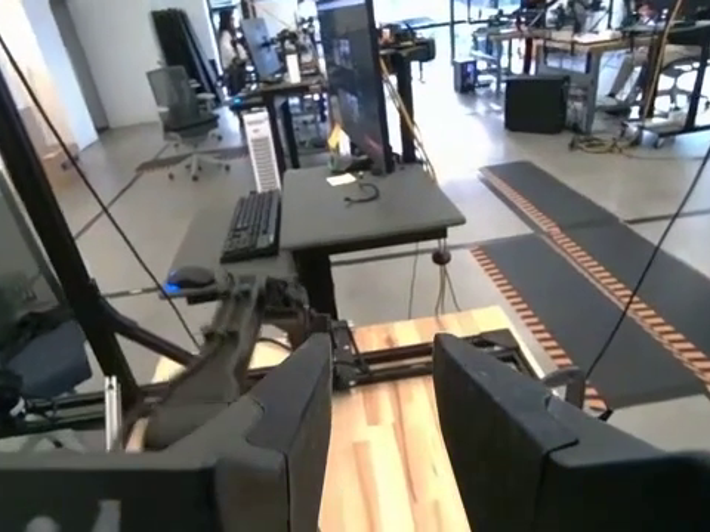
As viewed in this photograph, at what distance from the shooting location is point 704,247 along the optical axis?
9.398 ft

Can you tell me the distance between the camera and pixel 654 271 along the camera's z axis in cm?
269.3

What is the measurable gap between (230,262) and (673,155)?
173.20 inches

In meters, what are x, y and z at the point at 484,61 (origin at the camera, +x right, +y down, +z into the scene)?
(1.631, -2.589, 6.124)

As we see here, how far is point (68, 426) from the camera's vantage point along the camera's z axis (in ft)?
2.91

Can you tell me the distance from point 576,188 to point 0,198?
12.133 feet

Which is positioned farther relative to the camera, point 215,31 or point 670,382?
point 215,31

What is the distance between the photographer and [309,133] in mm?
4817

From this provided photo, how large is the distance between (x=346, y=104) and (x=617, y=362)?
64.47 inches

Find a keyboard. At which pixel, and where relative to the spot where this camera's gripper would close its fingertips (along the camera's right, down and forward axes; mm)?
(255, 223), offset (-301, -142, 1293)

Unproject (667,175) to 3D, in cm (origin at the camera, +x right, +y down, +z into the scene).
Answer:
(247.4, -71.9, 385.4)

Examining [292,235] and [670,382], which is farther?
[670,382]

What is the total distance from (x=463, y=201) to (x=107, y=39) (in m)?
4.82

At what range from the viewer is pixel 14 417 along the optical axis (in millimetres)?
878

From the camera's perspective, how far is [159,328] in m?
2.62

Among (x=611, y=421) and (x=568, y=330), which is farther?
(x=568, y=330)

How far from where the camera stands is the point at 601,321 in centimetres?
232.8

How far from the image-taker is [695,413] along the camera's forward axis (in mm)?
1811
